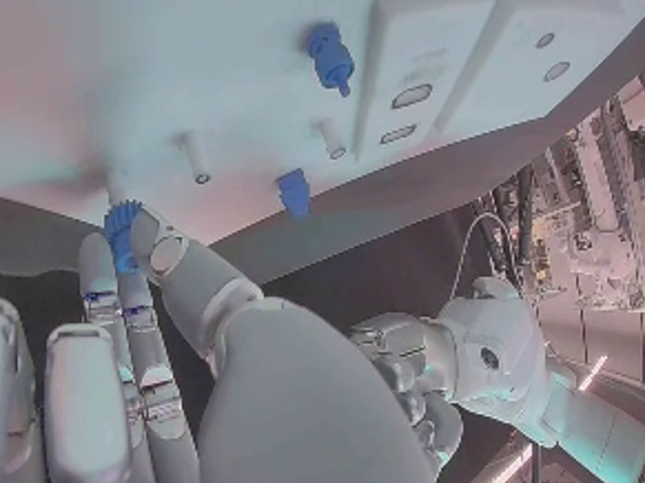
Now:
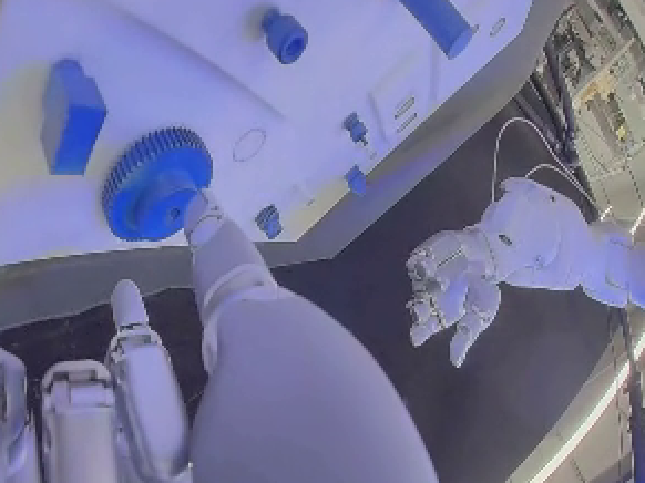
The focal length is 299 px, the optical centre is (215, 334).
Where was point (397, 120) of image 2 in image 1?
[391, 115]
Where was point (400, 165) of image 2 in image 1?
[348, 209]
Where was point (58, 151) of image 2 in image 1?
moved
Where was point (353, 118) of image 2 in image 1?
[332, 34]
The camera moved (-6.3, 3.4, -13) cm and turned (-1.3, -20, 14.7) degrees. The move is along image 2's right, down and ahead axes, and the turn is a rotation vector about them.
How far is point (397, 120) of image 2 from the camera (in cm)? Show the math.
In image 1: (391, 115)
Lens distortion: too large to triangulate
Depth ≈ 22.3 cm
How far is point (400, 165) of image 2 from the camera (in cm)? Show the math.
In image 1: (348, 209)
Lens distortion: too large to triangulate
Depth ≈ 38.3 cm
